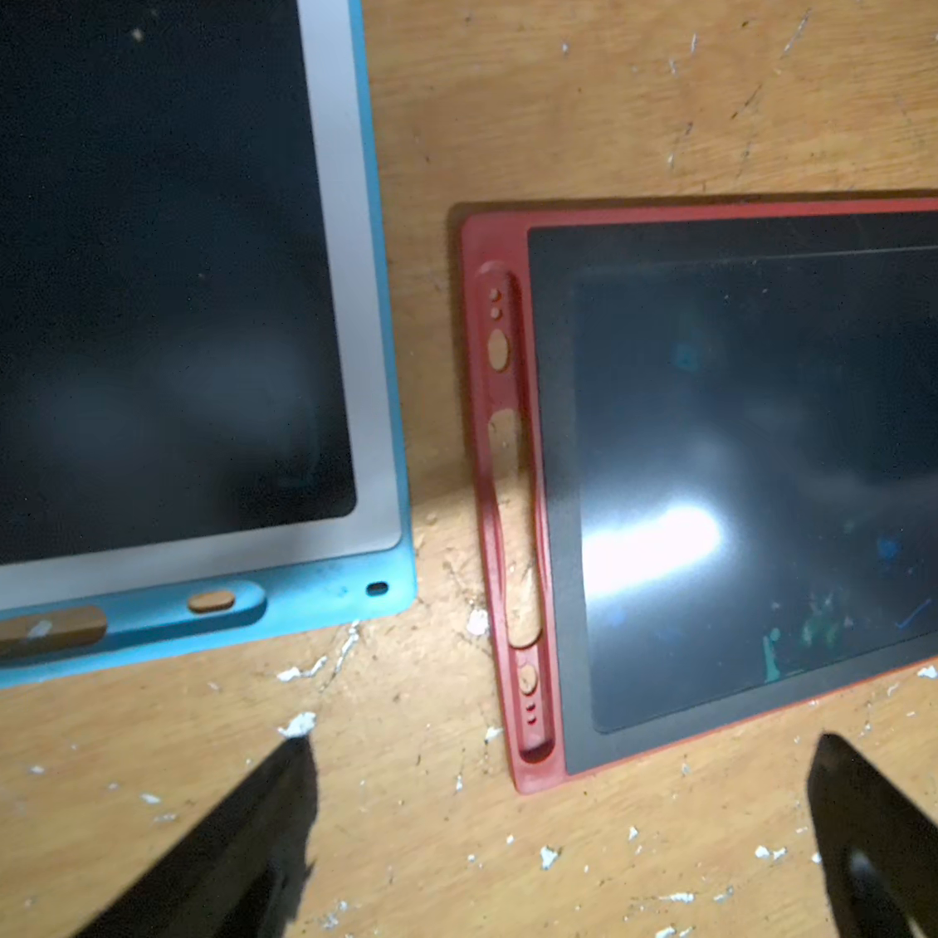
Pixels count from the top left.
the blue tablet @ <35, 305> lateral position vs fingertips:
9.3 cm left.
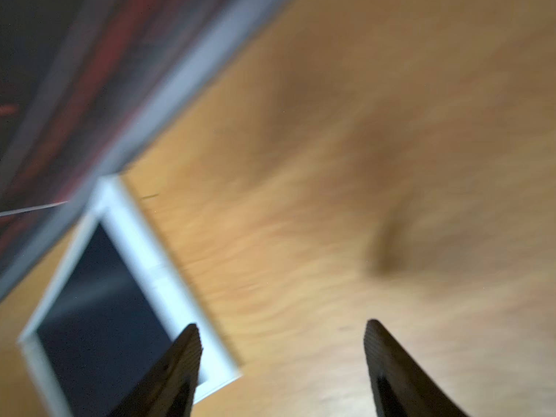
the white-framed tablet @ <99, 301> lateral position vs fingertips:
14.8 cm left.
